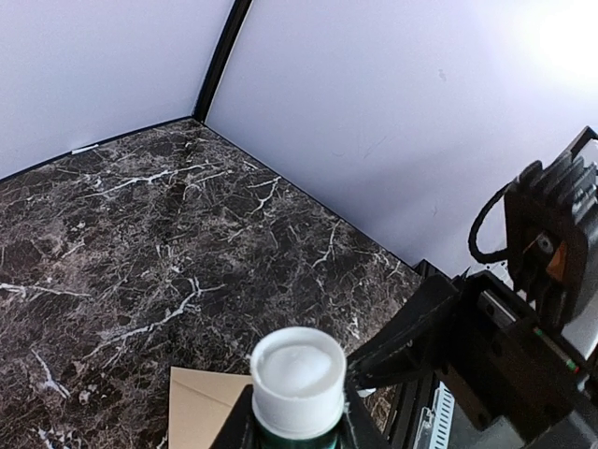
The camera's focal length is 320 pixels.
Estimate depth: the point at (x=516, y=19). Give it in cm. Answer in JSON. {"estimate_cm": 44.1}
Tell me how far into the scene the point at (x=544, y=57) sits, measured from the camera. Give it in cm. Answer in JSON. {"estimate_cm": 44.7}
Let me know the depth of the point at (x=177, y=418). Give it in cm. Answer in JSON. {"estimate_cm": 29.0}
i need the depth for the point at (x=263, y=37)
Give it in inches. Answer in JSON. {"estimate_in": 27.6}
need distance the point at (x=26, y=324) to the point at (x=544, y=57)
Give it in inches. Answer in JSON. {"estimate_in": 37.8}
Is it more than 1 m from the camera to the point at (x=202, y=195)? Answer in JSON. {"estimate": false}
